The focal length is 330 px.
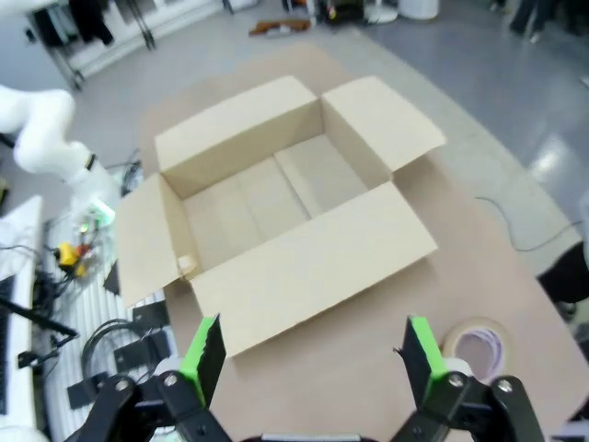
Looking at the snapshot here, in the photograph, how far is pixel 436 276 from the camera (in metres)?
0.506

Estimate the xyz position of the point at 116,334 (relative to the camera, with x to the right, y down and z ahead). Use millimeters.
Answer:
(-435, 254, 703)

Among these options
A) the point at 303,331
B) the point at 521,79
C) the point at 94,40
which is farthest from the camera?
the point at 94,40

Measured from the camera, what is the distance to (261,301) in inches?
17.40

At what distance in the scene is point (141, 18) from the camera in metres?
3.078

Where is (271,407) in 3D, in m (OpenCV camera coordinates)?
(-0.035, 0.264, 0.448)

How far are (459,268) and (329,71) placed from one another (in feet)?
2.061

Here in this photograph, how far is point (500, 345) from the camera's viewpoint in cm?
39.0

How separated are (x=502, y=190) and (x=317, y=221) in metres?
1.540

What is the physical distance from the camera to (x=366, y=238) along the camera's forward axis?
0.461m

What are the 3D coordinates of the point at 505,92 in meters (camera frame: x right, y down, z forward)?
(1.539, -1.008, 1.950)

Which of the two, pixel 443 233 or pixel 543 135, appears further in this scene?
pixel 543 135

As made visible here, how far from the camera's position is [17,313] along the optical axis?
1.576ft

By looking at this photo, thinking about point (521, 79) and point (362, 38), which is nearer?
point (521, 79)

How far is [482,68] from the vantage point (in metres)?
2.123

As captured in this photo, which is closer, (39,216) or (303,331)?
(303,331)

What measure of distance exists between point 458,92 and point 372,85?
184.3cm

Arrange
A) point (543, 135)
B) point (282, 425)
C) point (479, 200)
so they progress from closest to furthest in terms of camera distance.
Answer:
point (282, 425)
point (479, 200)
point (543, 135)

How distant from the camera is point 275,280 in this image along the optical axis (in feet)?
1.485

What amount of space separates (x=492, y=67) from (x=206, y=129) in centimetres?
254.3

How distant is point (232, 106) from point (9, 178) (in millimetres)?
3602

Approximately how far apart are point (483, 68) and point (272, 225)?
2.494m

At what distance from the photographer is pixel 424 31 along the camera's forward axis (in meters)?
2.498
